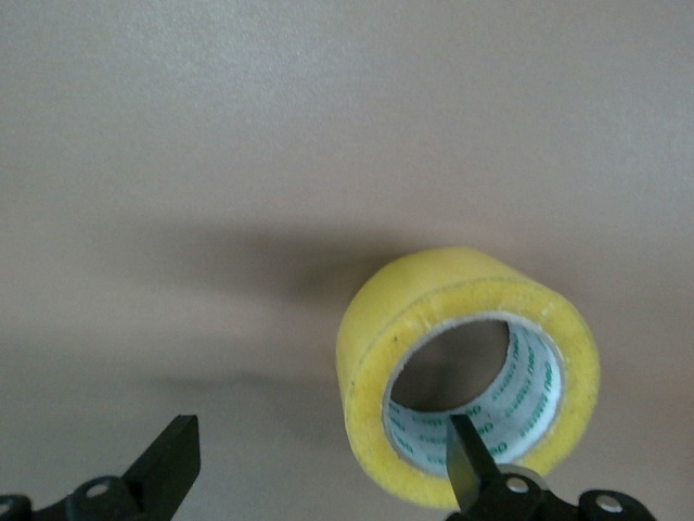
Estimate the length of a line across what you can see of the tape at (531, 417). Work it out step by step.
True size ~ 10.0 cm
Edge pixels: (343, 413), (585, 325)
Size in pixels = sqrt((585 - 343)**2 + (413 - 325)**2) = 258 px
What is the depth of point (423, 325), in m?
0.154
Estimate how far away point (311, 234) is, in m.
0.191
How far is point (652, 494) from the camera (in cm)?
26.0
